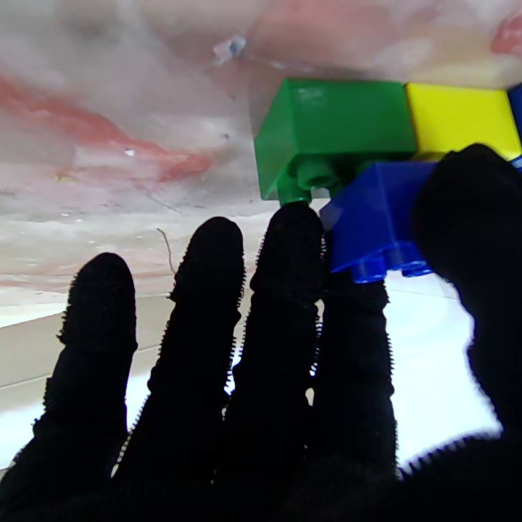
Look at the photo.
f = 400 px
Reading the scene left to right like a line of text, which comes first, the green end brick near (336,127) or the yellow brick near (462,117)?
(a) the yellow brick (b) the green end brick

b

Sliding the green end brick near (336,127) straight sideways in the image until it meets the yellow brick near (462,117), which direction would it travel: left or right?
(a) left (b) right

b

If this photo were rotated 90 degrees counterclockwise, would the blue brick near (365,214) end up nearer the bottom or top?
(a) top (b) bottom

a

